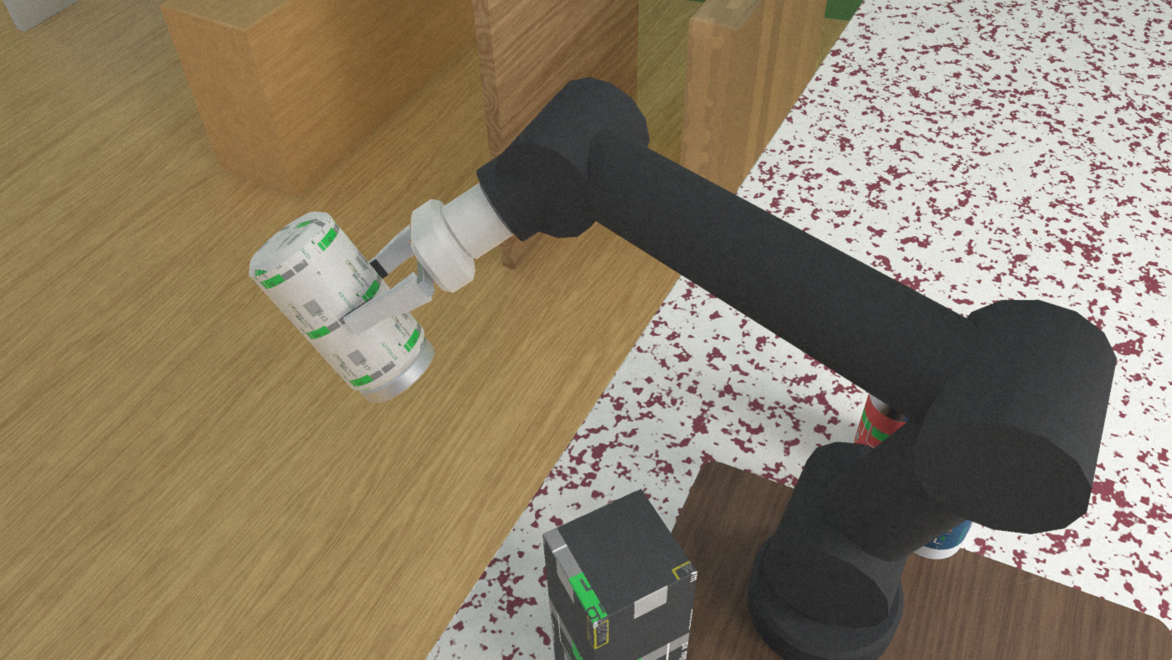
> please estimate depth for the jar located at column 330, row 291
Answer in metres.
0.74 meters
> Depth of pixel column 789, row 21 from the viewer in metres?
1.91 meters
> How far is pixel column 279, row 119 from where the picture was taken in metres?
2.03 meters
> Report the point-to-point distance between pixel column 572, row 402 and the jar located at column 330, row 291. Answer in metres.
1.05 meters
